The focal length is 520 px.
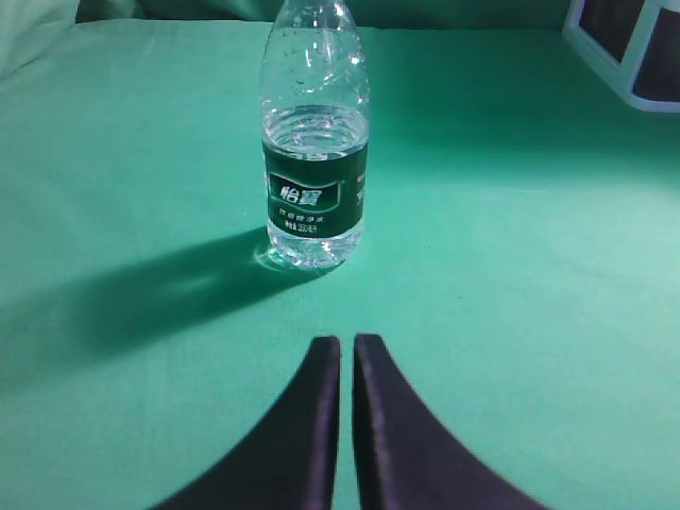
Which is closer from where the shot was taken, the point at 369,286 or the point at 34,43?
the point at 369,286

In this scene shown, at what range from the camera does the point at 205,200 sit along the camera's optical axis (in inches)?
15.16

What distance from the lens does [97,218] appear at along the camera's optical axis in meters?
0.365

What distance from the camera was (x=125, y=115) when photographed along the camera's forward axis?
487 millimetres

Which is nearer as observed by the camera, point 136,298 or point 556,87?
point 136,298

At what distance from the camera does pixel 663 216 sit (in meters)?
0.383

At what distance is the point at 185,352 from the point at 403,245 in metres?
0.153

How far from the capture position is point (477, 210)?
1.256 feet

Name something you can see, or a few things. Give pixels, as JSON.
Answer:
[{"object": "water bottle", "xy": [316, 159]}]

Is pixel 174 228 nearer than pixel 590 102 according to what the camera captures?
Yes

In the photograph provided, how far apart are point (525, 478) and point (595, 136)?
1.148 feet

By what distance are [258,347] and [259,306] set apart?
0.099 feet

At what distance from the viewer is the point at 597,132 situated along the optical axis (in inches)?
19.01

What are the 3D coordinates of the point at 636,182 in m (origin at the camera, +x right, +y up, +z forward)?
(0.235, 0.044, 0.418)

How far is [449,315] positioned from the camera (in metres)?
0.302

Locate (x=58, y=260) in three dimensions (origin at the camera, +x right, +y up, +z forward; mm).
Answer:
(-177, -15, 331)

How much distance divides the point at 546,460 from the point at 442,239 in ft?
0.514

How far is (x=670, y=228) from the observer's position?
371 mm
